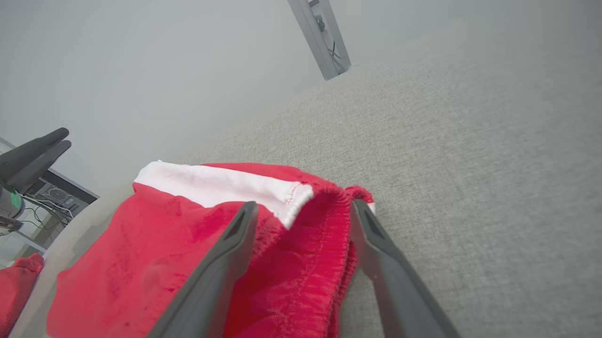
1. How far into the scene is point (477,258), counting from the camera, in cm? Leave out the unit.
9.2
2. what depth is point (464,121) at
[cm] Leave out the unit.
13.7
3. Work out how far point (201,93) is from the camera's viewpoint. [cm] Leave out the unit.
59.9
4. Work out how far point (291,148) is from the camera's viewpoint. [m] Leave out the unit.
0.209
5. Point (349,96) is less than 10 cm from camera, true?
no
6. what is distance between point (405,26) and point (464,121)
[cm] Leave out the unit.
47.1
